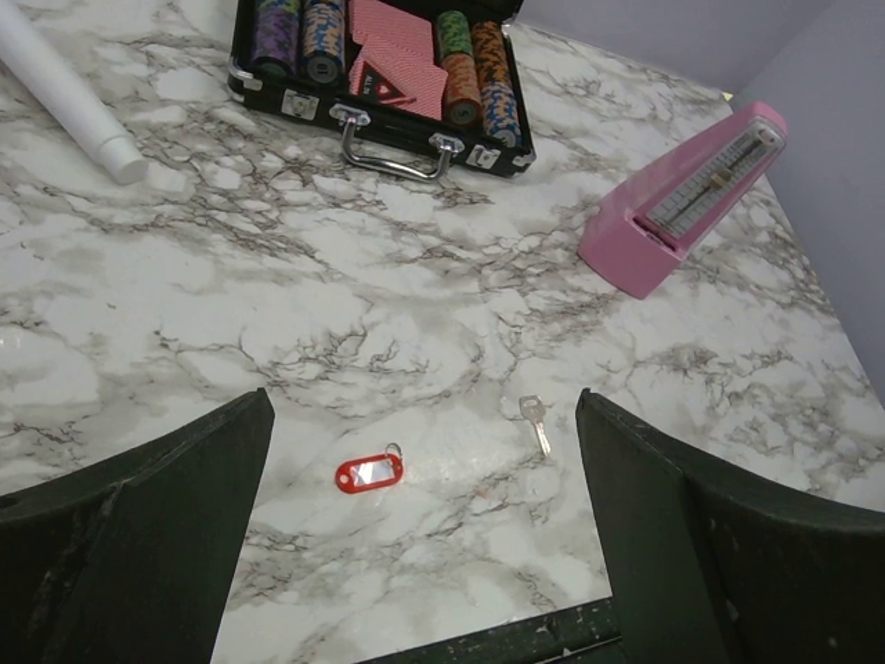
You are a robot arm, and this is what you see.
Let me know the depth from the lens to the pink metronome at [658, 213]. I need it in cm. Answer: 52.8 centimeters
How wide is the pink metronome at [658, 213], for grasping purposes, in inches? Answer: 3.4 inches
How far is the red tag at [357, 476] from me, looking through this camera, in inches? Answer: 14.8 inches
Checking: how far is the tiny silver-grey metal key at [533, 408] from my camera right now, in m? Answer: 0.467 meters
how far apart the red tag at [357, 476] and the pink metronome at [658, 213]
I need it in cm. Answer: 37.8 centimeters
